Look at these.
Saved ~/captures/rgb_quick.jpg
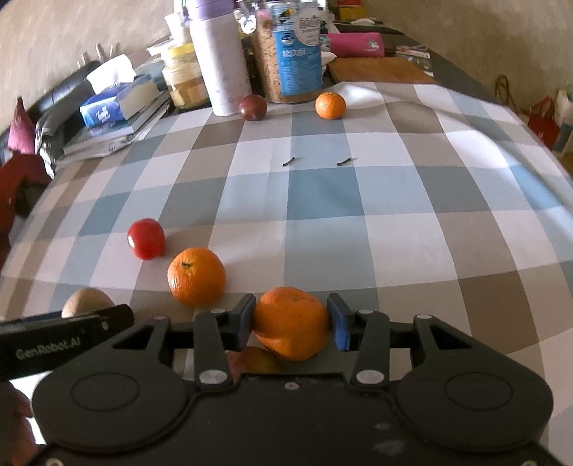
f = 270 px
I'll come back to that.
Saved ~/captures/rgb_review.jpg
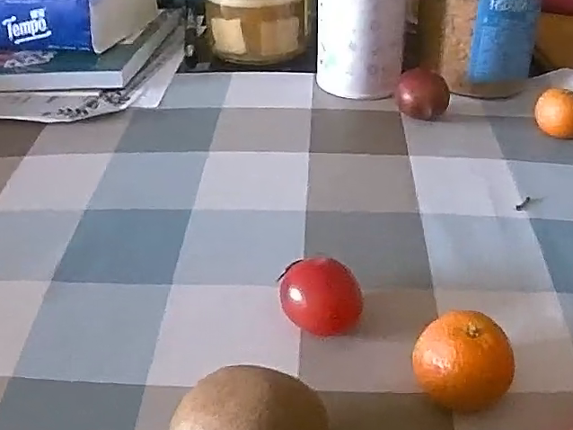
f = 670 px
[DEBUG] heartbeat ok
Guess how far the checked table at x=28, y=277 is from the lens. In camera coordinates, the checked table at x=28, y=277 has a depth of 0.335 m.
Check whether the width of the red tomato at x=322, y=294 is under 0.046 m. Yes.
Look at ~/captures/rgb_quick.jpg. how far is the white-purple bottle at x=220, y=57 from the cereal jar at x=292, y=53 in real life The cereal jar at x=292, y=53 and the white-purple bottle at x=220, y=57 are 0.096 m apart.
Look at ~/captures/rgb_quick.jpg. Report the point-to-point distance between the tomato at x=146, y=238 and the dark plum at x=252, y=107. The straight-line distance between the tomato at x=146, y=238 and the dark plum at x=252, y=107 is 0.217 m.
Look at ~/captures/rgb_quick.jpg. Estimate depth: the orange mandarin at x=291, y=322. The estimated depth of the orange mandarin at x=291, y=322 from the camera is 0.115 m.
